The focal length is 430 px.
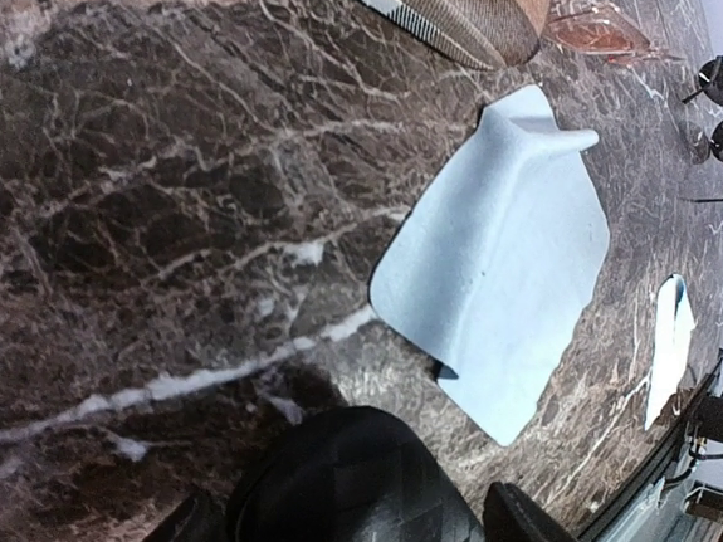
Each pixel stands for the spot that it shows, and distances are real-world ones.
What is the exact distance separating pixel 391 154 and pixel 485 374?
9.3 centimetres

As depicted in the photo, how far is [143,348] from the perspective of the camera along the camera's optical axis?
94 mm

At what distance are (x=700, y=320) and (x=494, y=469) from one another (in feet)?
1.402

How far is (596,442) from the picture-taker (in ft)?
0.810

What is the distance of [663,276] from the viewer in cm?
29.6

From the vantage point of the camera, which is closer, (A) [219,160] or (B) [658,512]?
(A) [219,160]

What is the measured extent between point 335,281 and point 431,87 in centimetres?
7.5

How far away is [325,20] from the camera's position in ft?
0.373

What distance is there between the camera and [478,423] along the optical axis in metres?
0.166

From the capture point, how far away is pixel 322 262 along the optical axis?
0.395ft

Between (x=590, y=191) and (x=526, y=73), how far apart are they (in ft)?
0.248

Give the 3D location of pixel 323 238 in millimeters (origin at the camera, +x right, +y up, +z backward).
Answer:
(-10, 9, -120)

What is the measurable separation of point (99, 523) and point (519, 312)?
170mm

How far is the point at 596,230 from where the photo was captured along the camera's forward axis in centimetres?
21.2

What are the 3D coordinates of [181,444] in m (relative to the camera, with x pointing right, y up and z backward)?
(-0.047, -0.046, -0.100)

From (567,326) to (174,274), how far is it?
7.20 inches

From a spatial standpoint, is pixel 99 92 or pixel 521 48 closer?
pixel 99 92

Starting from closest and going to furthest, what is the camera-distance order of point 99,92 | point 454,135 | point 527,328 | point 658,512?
point 99,92
point 454,135
point 527,328
point 658,512

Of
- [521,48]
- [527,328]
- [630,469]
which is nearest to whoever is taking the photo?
[521,48]

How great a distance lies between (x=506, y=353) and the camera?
0.560ft

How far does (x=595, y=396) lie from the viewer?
0.233 metres

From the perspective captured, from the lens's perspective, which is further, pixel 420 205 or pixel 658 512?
pixel 658 512

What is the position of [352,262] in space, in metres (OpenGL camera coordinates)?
(-0.003, 0.003, -0.126)
